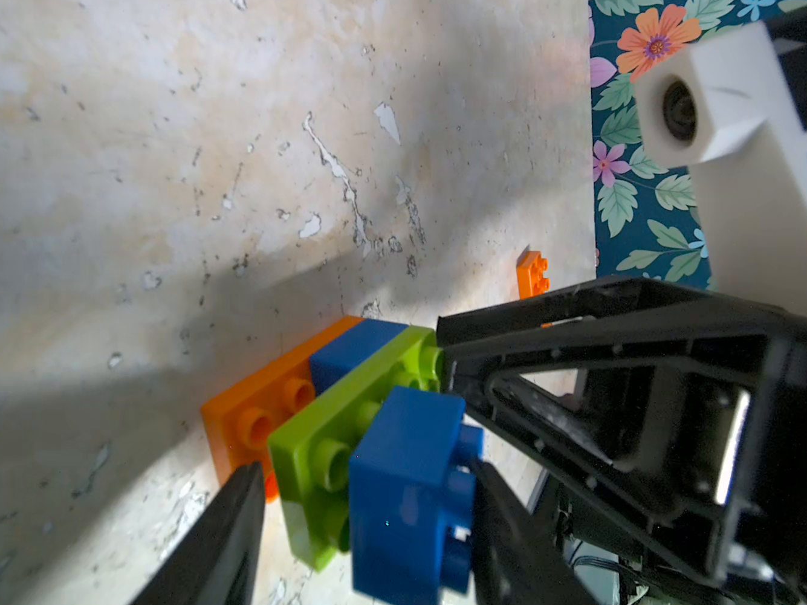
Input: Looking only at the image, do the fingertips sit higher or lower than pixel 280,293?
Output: Lower.
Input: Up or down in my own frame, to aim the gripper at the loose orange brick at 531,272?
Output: Down.
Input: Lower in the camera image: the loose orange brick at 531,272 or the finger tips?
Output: The finger tips.
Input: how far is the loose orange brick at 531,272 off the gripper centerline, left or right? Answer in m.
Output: Right 0.124 m.
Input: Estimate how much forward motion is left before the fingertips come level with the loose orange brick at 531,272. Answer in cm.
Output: About 21.0 cm.
